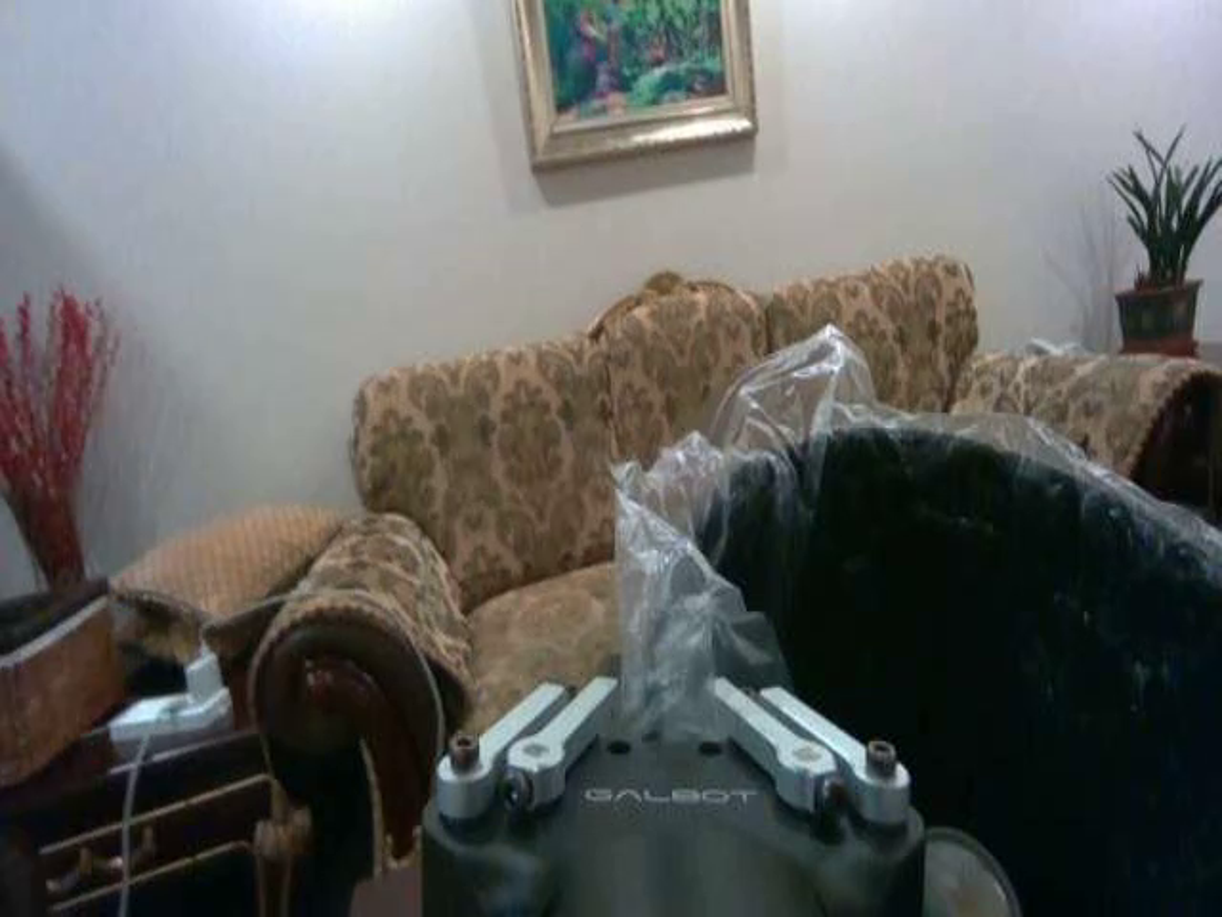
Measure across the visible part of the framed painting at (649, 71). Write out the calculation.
Real size ~ 78.2 cm
Edge pixels: (524, 84), (750, 61)
Size in the image = sqrt((750 - 524)**2 + (84 - 61)**2) = 227 px
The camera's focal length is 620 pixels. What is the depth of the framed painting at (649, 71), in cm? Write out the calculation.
Depth = focal length * real size / size in the image = 620 * 78.2 / 227 = 213.6 cm
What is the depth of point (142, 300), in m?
1.823
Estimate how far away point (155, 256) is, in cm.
182.1
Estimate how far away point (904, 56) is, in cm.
229.3
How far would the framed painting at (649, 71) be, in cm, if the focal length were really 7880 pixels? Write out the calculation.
Depth = focal length * real size / size in the image = 7880 * 78.2 / 227 = 2714.6 cm
